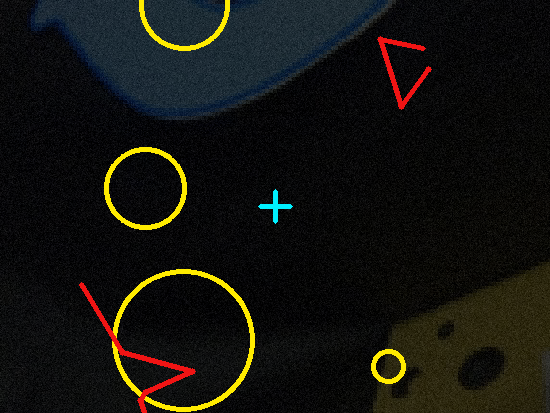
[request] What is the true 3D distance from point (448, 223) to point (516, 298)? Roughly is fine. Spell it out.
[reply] thirteen centimetres
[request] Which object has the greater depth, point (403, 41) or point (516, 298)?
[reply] point (516, 298)
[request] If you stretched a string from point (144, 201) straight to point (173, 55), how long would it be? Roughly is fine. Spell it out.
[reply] seventeen centimetres
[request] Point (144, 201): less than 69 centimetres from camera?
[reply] yes
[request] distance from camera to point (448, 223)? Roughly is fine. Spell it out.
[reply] thirty-eight centimetres
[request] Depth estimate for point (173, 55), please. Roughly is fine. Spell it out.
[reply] thirty-two centimetres
